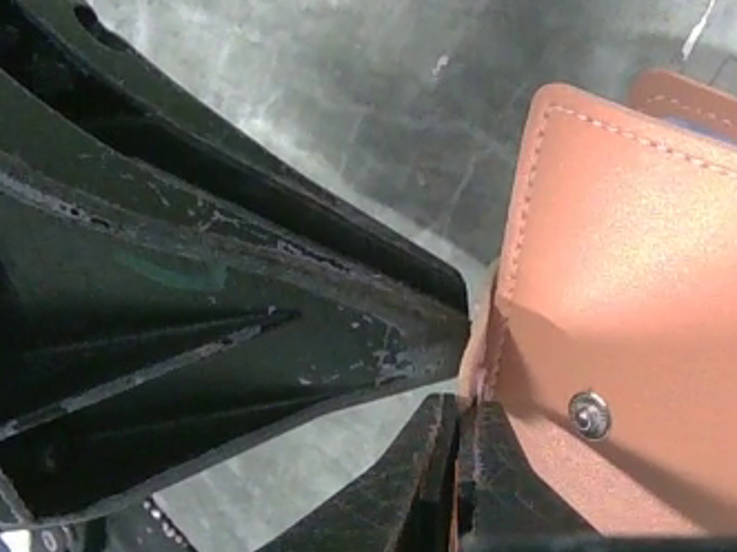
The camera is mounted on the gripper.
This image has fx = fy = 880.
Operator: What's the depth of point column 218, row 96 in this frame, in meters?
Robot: 0.241
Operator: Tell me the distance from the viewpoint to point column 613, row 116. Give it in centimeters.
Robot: 13.2
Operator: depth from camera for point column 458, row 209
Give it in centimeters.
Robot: 18.9
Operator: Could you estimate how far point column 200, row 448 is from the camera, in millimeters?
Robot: 149
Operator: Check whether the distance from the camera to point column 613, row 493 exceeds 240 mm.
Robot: no
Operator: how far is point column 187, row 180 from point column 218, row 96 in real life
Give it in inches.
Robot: 3.9
